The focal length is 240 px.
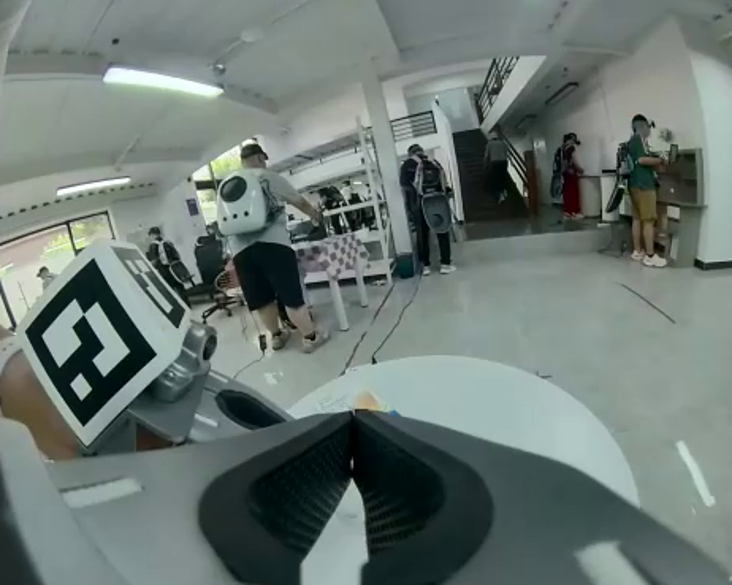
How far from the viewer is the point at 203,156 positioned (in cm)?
359.1

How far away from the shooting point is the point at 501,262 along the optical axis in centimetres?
287.2

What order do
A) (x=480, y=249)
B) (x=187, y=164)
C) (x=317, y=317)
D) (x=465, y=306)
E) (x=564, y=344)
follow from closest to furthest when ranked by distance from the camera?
(x=564, y=344), (x=465, y=306), (x=317, y=317), (x=480, y=249), (x=187, y=164)

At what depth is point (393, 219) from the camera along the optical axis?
10.213 feet

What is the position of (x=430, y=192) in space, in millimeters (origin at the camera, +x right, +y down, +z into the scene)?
(759, -1176, 2669)

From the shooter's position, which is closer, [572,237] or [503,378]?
[503,378]

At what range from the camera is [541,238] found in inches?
107.18

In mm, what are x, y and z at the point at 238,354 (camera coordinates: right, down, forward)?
(-1200, 583, 2051)

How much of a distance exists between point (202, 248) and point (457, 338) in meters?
3.946

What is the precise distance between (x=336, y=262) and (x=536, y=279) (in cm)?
201.8

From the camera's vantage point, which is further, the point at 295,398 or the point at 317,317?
the point at 317,317

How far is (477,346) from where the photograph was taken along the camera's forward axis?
1488 millimetres

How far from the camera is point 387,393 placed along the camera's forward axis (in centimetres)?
38.7

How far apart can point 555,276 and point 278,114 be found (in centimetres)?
423.9

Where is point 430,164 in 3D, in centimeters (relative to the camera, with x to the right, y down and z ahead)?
(77.4, -153.6, 263.8)

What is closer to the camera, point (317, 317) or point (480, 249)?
point (317, 317)

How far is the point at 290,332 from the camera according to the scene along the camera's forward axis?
2243mm

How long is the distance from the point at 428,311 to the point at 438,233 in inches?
48.55

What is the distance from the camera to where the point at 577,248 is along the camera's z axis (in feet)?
8.484

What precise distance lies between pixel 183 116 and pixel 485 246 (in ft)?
14.768

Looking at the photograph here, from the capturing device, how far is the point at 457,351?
58.80 inches

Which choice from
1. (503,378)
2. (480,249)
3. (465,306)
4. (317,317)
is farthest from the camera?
(480,249)

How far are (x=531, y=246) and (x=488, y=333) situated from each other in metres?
1.996
